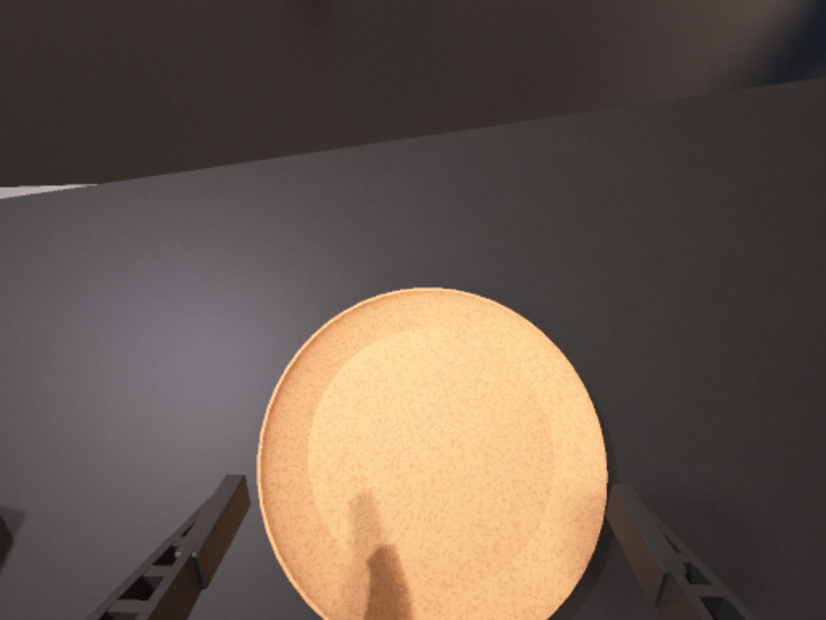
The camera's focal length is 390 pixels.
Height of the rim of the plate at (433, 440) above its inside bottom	1 cm
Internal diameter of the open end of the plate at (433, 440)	15 cm
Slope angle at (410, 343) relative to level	0 deg
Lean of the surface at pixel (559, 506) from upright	68 deg
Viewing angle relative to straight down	25 deg
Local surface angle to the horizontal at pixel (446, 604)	22 deg
